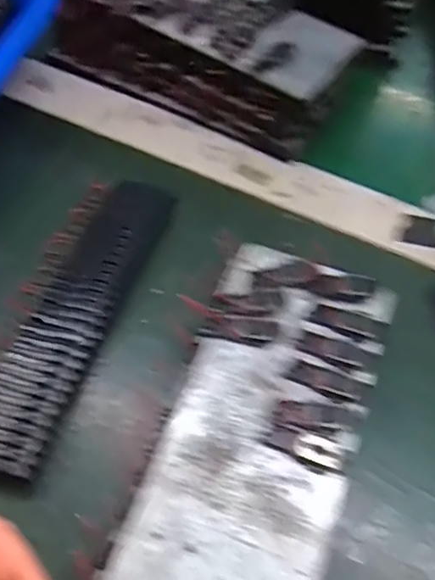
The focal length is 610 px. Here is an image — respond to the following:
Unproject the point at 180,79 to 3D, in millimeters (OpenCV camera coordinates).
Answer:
(-24, -135, 402)

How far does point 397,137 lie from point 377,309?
225 millimetres

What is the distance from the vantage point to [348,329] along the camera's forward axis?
0.996 ft

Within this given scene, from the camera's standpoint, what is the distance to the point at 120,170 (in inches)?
15.79

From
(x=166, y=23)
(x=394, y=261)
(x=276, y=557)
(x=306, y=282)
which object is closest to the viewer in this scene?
(x=276, y=557)

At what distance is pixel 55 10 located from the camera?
0.409 m

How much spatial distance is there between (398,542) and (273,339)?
110 millimetres

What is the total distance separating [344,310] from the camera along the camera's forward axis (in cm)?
30.8

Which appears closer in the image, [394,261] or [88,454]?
[88,454]

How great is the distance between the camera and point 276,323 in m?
0.304

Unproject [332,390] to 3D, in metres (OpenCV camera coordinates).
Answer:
(0.054, 0.047, 0.283)

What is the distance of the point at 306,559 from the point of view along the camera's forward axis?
9.63 inches

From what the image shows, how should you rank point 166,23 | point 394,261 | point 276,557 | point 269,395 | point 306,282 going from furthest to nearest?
point 166,23, point 394,261, point 306,282, point 269,395, point 276,557

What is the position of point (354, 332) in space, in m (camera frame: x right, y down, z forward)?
(0.068, 0.021, 0.302)

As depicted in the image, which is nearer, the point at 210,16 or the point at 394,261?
the point at 394,261

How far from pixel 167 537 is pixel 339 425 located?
0.090 meters

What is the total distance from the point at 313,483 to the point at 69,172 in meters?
0.254

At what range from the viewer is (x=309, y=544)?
0.812ft

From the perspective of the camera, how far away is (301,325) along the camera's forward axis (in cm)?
30.4

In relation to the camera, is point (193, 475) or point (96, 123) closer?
point (193, 475)

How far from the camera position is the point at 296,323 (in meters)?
0.305

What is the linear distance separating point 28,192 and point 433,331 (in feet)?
0.845

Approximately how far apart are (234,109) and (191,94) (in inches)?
1.20
